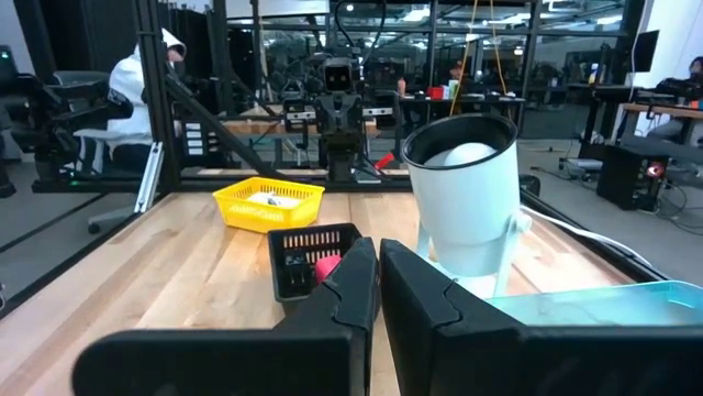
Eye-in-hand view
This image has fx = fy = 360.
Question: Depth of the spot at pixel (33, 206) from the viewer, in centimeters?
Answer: Around 272.0 cm

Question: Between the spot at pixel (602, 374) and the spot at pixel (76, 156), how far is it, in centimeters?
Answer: Around 91.7 cm

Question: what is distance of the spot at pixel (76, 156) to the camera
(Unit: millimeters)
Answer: Around 730 mm

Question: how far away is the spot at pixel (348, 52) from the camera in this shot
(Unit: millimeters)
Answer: Around 604 mm

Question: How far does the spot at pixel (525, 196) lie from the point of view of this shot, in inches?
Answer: Around 27.6 in

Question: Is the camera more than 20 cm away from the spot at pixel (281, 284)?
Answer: Yep

